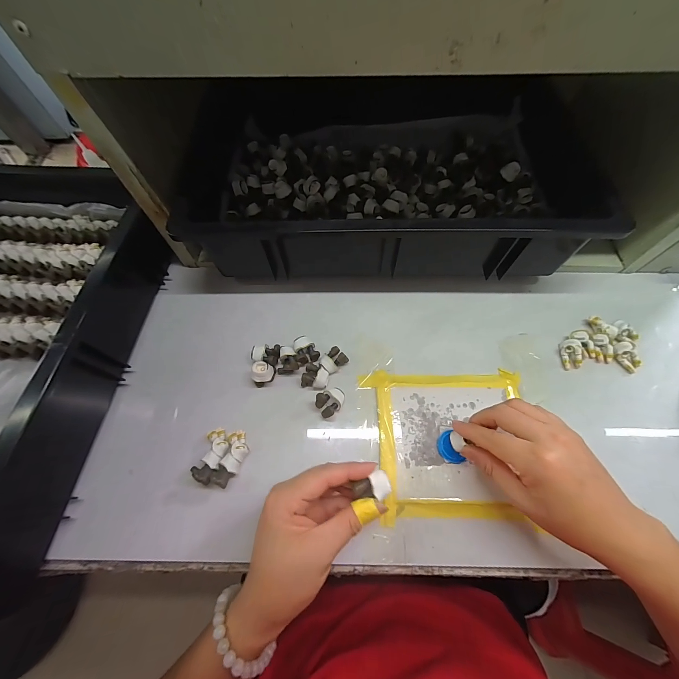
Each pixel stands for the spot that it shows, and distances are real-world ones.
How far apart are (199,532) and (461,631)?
28.7 cm

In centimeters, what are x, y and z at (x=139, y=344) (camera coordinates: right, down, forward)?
(-23.4, 0.6, 34.5)

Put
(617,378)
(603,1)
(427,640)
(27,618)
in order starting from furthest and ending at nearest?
(27,618) → (617,378) → (427,640) → (603,1)

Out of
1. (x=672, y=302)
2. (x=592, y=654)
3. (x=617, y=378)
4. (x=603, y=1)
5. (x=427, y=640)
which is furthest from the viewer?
(x=592, y=654)

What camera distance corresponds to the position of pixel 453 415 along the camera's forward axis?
12.02 inches

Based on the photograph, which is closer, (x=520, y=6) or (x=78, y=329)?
(x=520, y=6)

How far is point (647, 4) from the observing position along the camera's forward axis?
0.170 meters

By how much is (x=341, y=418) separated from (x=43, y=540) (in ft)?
0.908

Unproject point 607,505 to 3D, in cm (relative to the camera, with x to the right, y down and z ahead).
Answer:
(18.0, 11.2, 19.8)

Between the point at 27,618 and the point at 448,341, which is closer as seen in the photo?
the point at 448,341

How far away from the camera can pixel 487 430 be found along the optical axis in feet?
0.796

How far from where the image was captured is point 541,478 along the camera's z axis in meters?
0.205

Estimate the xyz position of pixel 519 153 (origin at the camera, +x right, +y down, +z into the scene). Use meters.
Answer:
(0.253, -0.263, 0.415)

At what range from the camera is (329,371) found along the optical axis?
0.323 m

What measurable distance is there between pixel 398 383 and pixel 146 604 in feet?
4.550

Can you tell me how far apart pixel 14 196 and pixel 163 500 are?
0.466 m

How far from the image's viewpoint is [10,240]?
359mm

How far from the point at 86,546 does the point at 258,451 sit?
0.540 ft

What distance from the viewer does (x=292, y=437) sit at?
0.970 feet

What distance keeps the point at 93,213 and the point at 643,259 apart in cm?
69.0

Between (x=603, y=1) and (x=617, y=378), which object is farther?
(x=617, y=378)

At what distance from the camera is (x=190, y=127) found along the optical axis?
34.0 centimetres

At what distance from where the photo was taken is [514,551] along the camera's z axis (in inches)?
10.14
